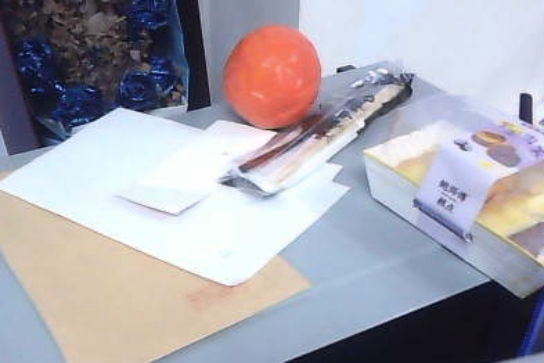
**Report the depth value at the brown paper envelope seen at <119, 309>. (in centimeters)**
That's 35.5 cm.

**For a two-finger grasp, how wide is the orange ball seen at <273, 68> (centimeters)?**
I'd put it at 7.5 cm.

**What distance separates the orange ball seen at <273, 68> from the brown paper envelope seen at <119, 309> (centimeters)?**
Estimated: 22.6 cm.

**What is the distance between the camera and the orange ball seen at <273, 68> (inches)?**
Maybe 18.4 in.

